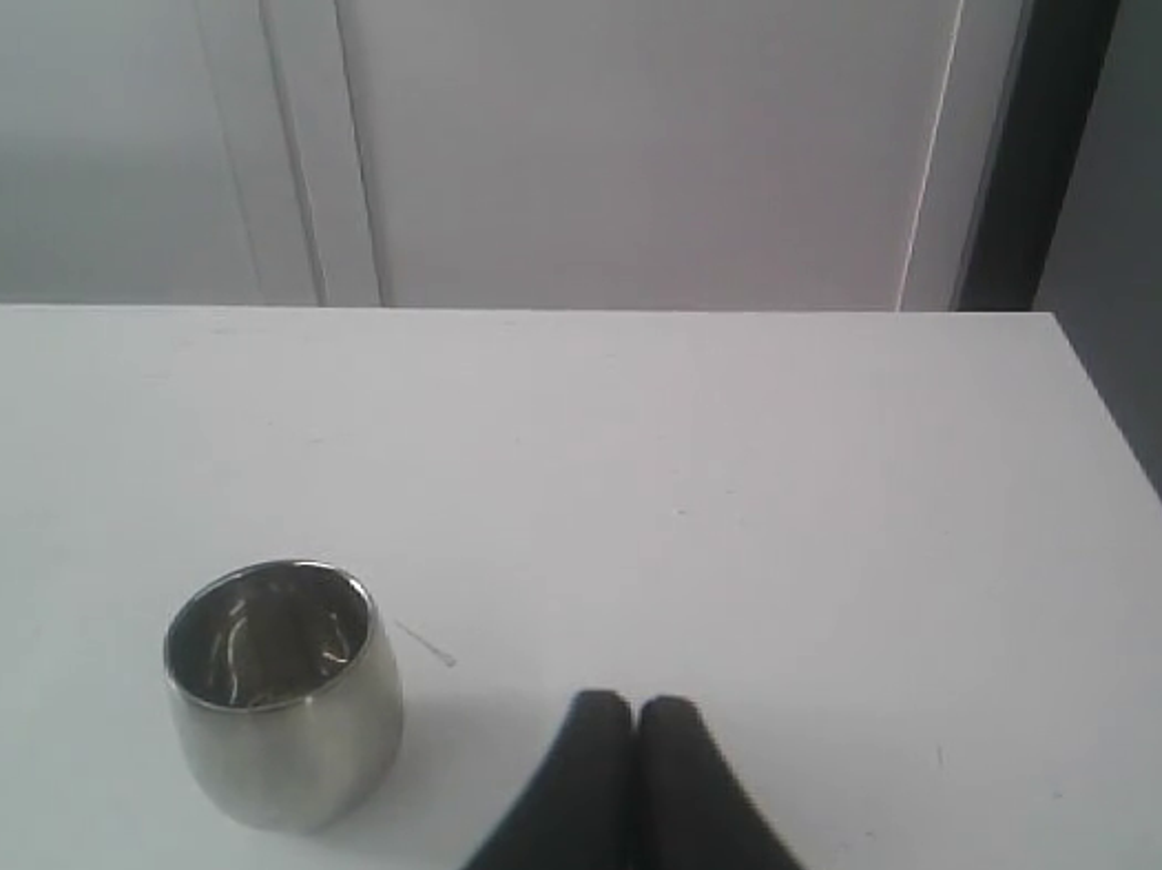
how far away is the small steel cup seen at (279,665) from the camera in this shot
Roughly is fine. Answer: Around 16 in
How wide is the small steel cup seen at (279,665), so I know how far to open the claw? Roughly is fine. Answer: Around 3 in
